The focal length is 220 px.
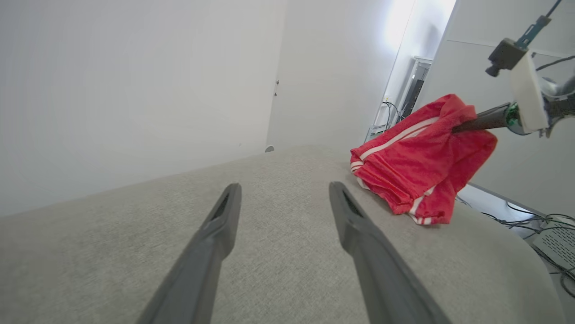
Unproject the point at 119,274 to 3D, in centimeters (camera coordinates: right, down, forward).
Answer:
(-13.6, 10.0, 17.3)

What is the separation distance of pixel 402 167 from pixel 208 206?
29.4 cm

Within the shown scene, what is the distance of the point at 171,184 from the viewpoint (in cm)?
30.0

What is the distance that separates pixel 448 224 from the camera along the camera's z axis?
0.986ft

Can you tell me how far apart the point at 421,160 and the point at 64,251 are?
1.453 feet

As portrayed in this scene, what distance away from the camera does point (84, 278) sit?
0.166 m

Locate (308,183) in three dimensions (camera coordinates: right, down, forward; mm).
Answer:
(33, 47, 341)

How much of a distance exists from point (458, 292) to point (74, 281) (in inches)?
13.40

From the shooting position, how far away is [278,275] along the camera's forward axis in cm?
19.2

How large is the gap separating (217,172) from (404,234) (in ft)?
0.894

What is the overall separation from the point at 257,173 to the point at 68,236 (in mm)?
228

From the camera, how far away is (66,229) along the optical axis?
209mm

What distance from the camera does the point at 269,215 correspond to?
0.258 metres

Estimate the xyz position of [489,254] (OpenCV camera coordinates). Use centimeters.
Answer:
(25.2, 12.8, 26.3)

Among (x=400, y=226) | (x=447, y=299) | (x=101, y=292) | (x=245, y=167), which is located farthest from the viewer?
(x=245, y=167)

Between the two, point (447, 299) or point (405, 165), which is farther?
point (405, 165)

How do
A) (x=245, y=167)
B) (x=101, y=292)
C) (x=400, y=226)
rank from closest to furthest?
(x=101, y=292), (x=400, y=226), (x=245, y=167)

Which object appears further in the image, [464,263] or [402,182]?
[402,182]

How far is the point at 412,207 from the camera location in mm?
320

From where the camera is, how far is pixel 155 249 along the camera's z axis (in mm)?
200

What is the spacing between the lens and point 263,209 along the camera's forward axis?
0.879ft

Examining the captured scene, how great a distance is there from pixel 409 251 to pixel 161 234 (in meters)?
0.269
